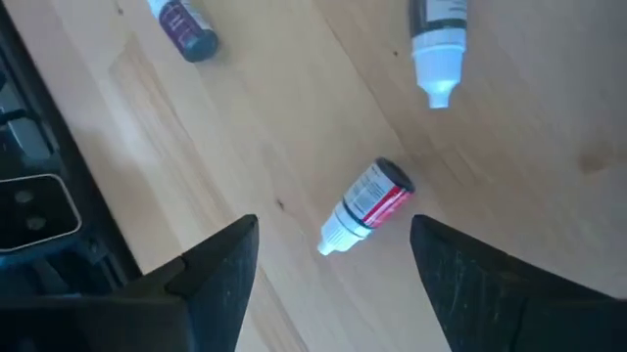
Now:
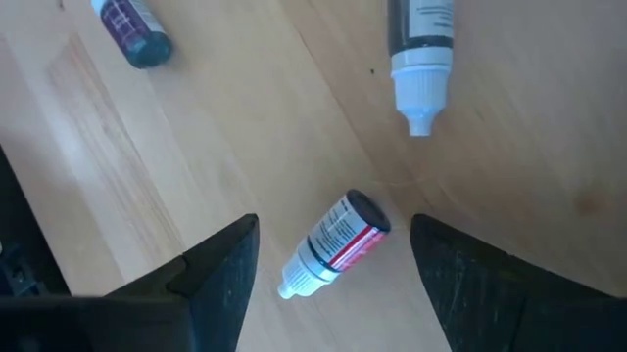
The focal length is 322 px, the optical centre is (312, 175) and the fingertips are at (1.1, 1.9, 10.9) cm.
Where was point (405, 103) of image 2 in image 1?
[425, 79]
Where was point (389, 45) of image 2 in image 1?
[410, 28]
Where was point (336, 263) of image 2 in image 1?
[369, 220]
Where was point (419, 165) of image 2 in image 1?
[439, 133]
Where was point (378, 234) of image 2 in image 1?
[405, 193]
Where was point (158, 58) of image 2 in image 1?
[206, 52]
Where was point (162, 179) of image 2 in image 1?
[211, 159]
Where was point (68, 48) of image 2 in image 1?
[127, 48]
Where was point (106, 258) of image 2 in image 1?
[165, 230]
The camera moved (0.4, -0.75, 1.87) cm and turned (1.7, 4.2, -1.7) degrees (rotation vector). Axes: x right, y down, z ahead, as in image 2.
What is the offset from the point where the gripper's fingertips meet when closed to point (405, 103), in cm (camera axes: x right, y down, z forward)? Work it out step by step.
In image 1: (425, 79)
Lens distortion: small
Corrected for the turn = (425, 79) rotated by (-1.7, -4.2, 1.7) degrees = (401, 94)
Disparity in y = 94 − 103 = -9 px, too small to triangulate
Estimated depth ≈ 9.3 cm
Right of the camera = (x − centre x) × depth / focal length = (405 − 312) × 9.3 / 322 = 2.7 cm
Down from the camera = (y − centre y) × depth / focal length = (103 − 175) × 9.3 / 322 = -2.1 cm
Offset = (right, down, depth) − fingertips = (2.7, -2.1, 9.3) − (1.1, 1.9, 10.9) = (1.6, -4.0, -1.6) cm
Between the fingers? no
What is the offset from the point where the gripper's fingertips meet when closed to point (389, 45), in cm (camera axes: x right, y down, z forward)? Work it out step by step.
In image 1: (410, 28)
Lens distortion: small
Corrected for the turn = (410, 28) rotated by (-1.7, -4.2, 1.7) degrees = (388, 45)
Disparity in x = 388 − 389 = -1 px, too small to triangulate
Estimated depth ≈ 9.3 cm
Right of the camera = (x − centre x) × depth / focal length = (389 − 312) × 9.3 / 322 = 2.2 cm
Down from the camera = (y − centre y) × depth / focal length = (45 − 175) × 9.3 / 322 = -3.8 cm
Offset = (right, down, depth) − fingertips = (2.2, -3.8, 9.3) − (1.1, 1.9, 10.9) = (1.1, -5.7, -1.6) cm
Between the fingers? no
